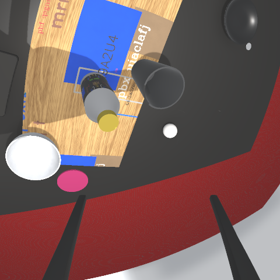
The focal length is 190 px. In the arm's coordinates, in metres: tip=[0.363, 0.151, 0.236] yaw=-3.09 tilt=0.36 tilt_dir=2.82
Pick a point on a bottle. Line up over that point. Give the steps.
Bottle: at (99, 101)
Going straight down, the gripper lands at: (110, 114)
Error right in the image ~ -0.009 m
Error up in the image ~ 0.006 m
Image right, in the arm's axes = (cos(yaw), sin(yaw)) = (cos(-3.09), sin(-3.09)) = (-0.999, -0.052)
Image up, in the arm's axes = (-sin(yaw), cos(yaw)) = (0.052, -0.999)
Move = error right * image right + error up * image up = -0.009 * (-0.999, -0.052) + 0.006 * (0.052, -0.999) = (0.009, -0.006) m
Goal = tip + move = (0.363, 0.151) + (0.009, -0.006) = (0.372, 0.145) m
Distance to move = sqrt(0.009**2 + (-0.006)**2) = 0.011 m
Lined up before moving (within 0.02 m)? 0.011 < 0.02, so yes
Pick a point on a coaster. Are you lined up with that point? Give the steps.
Coaster: at (72, 180)
Going straight down, the gripper lands at: (110, 114)
Error right in the image ~ -0.103 m
Error up in the image ~ -0.287 m
Image right, in the arm's axes = (cos(yaw), sin(yaw)) = (cos(-3.09), sin(-3.09)) = (-0.999, -0.052)
Image up, in the arm's axes = (-sin(yaw), cos(yaw)) = (0.052, -0.999)
Move = error right * image right + error up * image up = -0.103 * (-0.999, -0.052) + (-0.287) * (0.052, -0.999) = (0.088, 0.292) m
Goal = tip + move = (0.363, 0.151) + (0.088, 0.292) = (0.451, 0.443) m
Distance to move = sqrt(0.088**2 + 0.292**2) = 0.305 m
Lined up (within 0.02 m)? 0.305 >= 0.02, so no
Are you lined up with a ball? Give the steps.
Ball: at (170, 130)
Going straight down, the gripper lands at: (110, 114)
Error right in the image ~ 0.178 m
Error up in the image ~ -0.152 m
Image right, in the arm's axes = (cos(yaw), sin(yaw)) = (cos(-3.09), sin(-3.09)) = (-0.999, -0.052)
Image up, in the arm's axes = (-sin(yaw), cos(yaw)) = (0.052, -0.999)
Move = error right * image right + error up * image up = 0.178 * (-0.999, -0.052) + (-0.152) * (0.052, -0.999) = (-0.186, 0.143) m
Goal = tip + move = (0.363, 0.151) + (-0.186, 0.143) = (0.177, 0.294) m
Distance to move = sqrt((-0.186)**2 + 0.143**2) = 0.235 m
Lined up (within 0.02 m)? 0.235 >= 0.02, so no
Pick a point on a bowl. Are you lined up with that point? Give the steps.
Bowl: at (33, 156)
Going straight down, the gripper lands at: (110, 114)
Error right in the image ~ -0.183 m
Error up in the image ~ -0.170 m
Image right, in the arm's axes = (cos(yaw), sin(yaw)) = (cos(-3.09), sin(-3.09)) = (-0.999, -0.052)
Image up, in the arm's axes = (-sin(yaw), cos(yaw)) = (0.052, -0.999)
Move = error right * image right + error up * image up = -0.183 * (-0.999, -0.052) + (-0.170) * (0.052, -0.999) = (0.174, 0.179) m
Goal = tip + move = (0.363, 0.151) + (0.174, 0.179) = (0.537, 0.330) m
Distance to move = sqrt(0.174**2 + 0.179**2) = 0.250 m
Lined up (within 0.02 m)? 0.250 >= 0.02, so no
